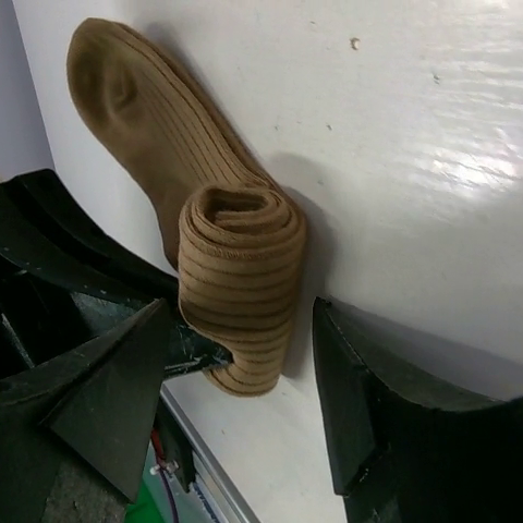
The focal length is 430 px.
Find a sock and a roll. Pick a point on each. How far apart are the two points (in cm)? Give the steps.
Sock: pixel (142, 102), depth ~ 19.8 cm
Roll: pixel (236, 267), depth ~ 13.5 cm
Offset across the image ~ 8.8 cm
Depth offset = 19.8 - 13.5 = 6.3 cm
Total distance = sqrt(offset across the image**2 + depth offset**2) = sqrt(8.8**2 + 6.3**2) = 10.8 cm
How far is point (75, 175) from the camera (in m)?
0.454
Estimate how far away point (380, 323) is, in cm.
12.7
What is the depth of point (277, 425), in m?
0.211
